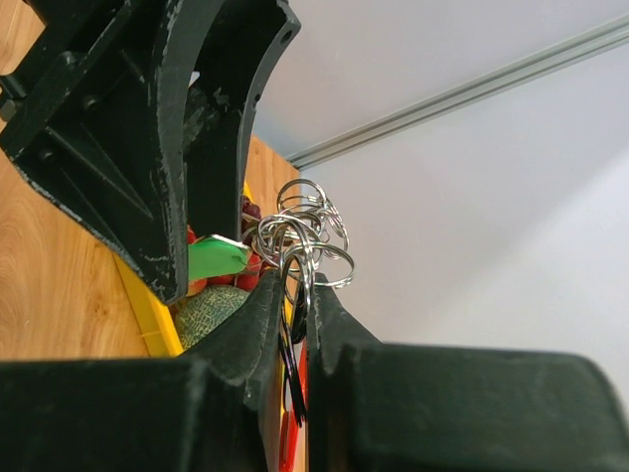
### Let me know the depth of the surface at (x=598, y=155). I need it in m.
about 0.692m

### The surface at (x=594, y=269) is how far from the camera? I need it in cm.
about 64.3cm

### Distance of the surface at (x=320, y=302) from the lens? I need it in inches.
about 4.4in

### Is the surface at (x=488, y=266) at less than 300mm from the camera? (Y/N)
N

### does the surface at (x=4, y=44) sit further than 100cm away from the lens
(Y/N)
N

